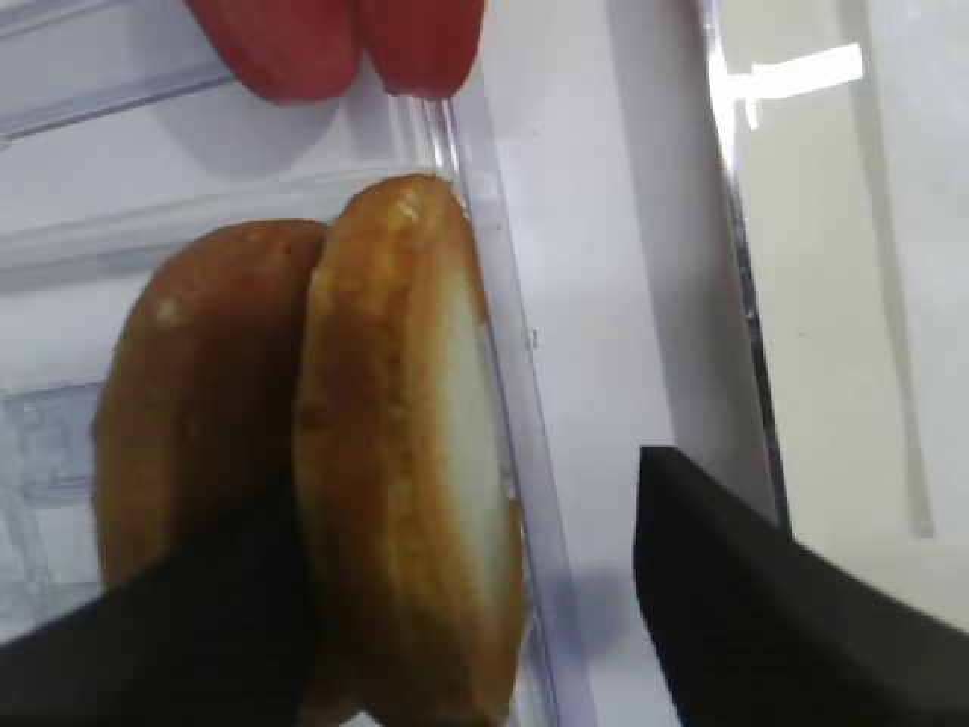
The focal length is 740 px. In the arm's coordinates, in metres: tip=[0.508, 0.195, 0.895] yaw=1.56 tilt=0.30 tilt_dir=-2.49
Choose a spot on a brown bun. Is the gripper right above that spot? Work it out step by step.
Brown bun: at (412, 533)
Going straight down, the gripper lands at: (492, 499)
Offset right in the image ≈ -0.006 m
Offset up in the image ≈ 0.004 m
Image right, in the arm's axes = (cos(yaw), sin(yaw)) = (cos(1.56), sin(1.56)) = (0.011, 1.000)
Image up, in the arm's axes = (-sin(yaw), cos(yaw)) = (-1.000, 0.011)
Move = offset right × image right + offset up × image up = -0.006 × (0.011, 1.000) + 0.004 × (-1.000, 0.011) = (-0.004, -0.006) m
Target = tip + move = (0.508, 0.195) + (-0.004, -0.006) = (0.504, 0.189) m
Distance to move = √((-0.004)² + (-0.006)²) = 0.007 m
Lined up (within 0.02 m)? 0.007 < 0.02, so yes
